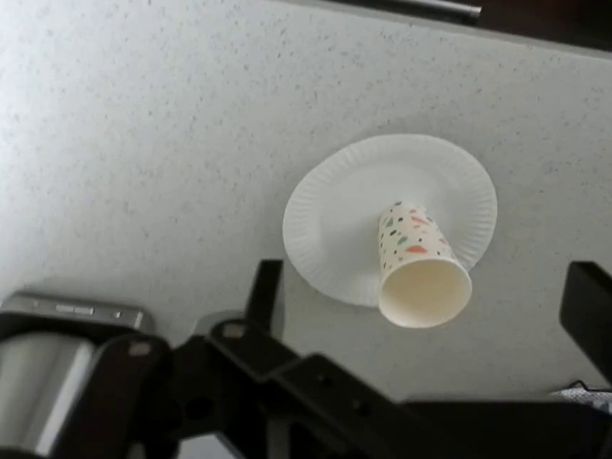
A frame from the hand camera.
Query: Which one's nearer, the cup at [415, 250] or the plate at [345, 228]? Tell me briefly.
Result: The cup is nearer.
Query: Now determine: the spot at pixel [508, 95] or the spot at pixel [312, 272], which is farther from the camera? Tell me briefly.
Result: My answer is the spot at pixel [312, 272].
Query: What's the depth to the spot at pixel [235, 269] (millimeters)? Tell me briefly.
Result: About 561 millimetres.
Query: Range to the spot at pixel [415, 194] (millimeters)? Tell me briefly.
Result: Approximately 500 millimetres.
